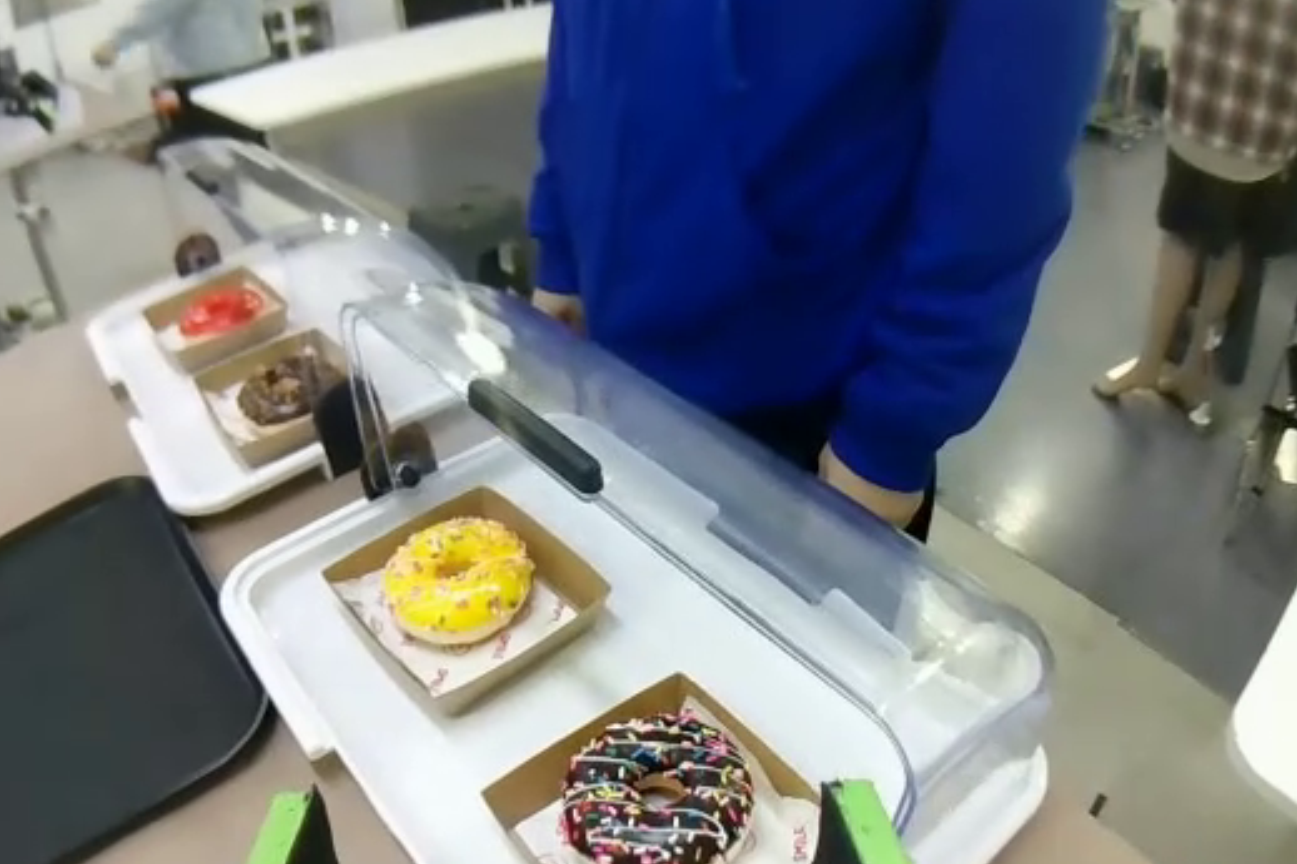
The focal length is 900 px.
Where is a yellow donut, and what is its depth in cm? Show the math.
Pixel: (456, 582)
Endpoints: (384, 581), (529, 581)
Size in pixels = 529 - 384 = 145 px
Physical size ≈ 9.3 cm
Depth = focal length * physical size / size in pixels = 900 * 9.3 / 145 = 57.7 cm
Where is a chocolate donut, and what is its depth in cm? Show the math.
Pixel: (672, 757)
Endpoints: (564, 800), (752, 800)
Size in pixels = 752 - 564 = 188 px
Physical size ≈ 9.1 cm
Depth = focal length * physical size / size in pixels = 900 * 9.1 / 188 = 43.6 cm
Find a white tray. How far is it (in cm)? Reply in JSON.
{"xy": [199, 477], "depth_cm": 68.2}
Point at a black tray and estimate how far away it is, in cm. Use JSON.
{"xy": [76, 677], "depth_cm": 53.5}
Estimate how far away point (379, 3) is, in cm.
336.5
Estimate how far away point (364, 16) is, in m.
3.385
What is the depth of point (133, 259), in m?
2.847
